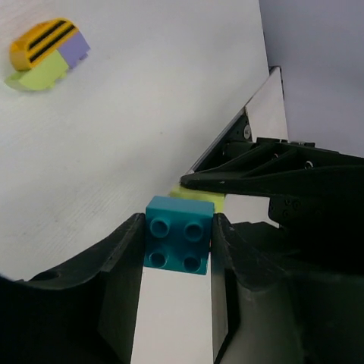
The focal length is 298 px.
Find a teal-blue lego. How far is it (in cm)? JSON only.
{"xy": [179, 234], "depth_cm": 13.6}
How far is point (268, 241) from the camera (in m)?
0.192
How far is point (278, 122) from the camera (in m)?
0.768
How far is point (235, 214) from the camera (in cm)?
67.8
